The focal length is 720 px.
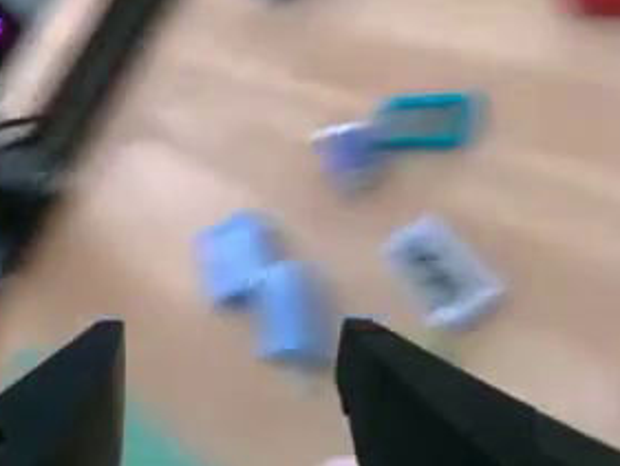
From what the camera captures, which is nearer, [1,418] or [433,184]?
[1,418]

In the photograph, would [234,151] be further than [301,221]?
Yes

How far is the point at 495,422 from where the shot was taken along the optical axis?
0.252ft

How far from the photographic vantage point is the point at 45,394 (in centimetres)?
7.4

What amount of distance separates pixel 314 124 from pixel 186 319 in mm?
167

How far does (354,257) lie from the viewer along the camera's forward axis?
0.46m

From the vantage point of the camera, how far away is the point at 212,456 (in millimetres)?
456

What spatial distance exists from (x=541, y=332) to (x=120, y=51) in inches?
17.71

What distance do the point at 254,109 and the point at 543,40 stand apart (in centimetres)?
20.6

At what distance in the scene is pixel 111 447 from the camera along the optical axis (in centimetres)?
8.7

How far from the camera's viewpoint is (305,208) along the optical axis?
1.629 feet

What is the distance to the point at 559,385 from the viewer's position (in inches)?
14.97

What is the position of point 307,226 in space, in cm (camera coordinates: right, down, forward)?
(-0.4, -0.5, 49.1)

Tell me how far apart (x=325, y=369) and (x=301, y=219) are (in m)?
0.11

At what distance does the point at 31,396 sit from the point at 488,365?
35.2 centimetres

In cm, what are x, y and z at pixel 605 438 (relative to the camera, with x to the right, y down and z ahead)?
(13.4, 9.5, 36.2)

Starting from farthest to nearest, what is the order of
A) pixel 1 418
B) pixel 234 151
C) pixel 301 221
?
pixel 234 151 > pixel 301 221 > pixel 1 418

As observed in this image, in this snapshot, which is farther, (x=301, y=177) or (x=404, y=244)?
(x=301, y=177)

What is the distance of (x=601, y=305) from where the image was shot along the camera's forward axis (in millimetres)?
386

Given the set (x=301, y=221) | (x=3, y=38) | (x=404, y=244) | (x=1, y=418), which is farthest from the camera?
(x=3, y=38)

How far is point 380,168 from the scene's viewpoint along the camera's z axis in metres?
0.48

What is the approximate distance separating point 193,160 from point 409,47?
0.604 feet

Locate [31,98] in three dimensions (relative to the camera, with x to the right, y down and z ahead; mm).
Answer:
(-286, -140, 702)
